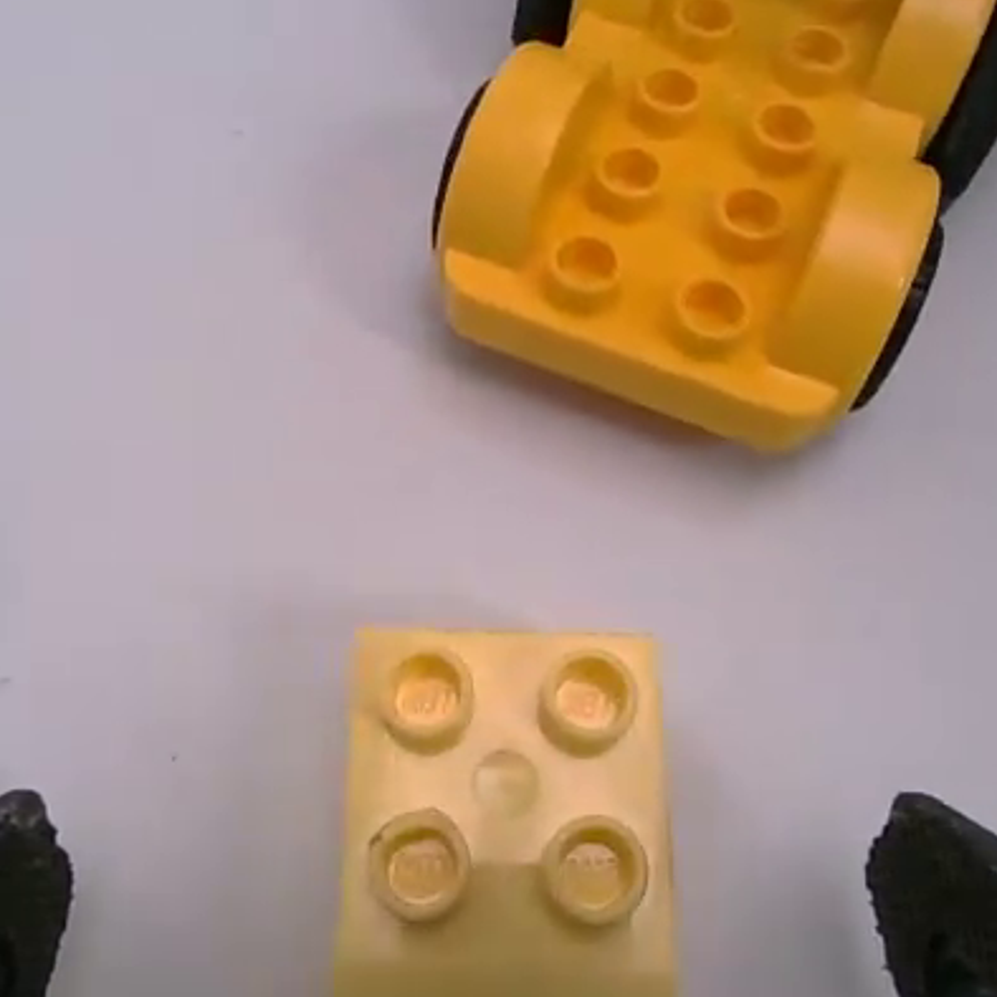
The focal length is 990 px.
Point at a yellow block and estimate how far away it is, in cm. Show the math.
Pixel: (504, 955)
Edges: (345, 859), (669, 859)
Size in pixels = 669 - 345 = 324 px
Physical size ≈ 3.1 cm
Distance from the camera = focal length × physical size / size in pixels = 990 × 3.1 / 324 = 9.5 cm
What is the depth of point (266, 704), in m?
0.121
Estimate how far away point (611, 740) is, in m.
0.097
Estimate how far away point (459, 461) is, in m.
0.135
